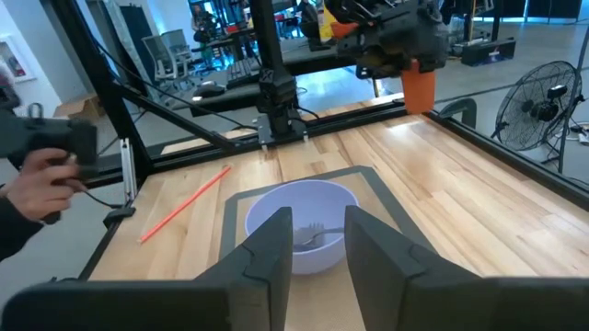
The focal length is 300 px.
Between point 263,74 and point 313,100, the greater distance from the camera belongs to point 313,100.
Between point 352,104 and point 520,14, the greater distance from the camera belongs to point 520,14.
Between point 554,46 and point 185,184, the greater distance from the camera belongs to point 554,46.
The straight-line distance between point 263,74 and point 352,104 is 337 mm.
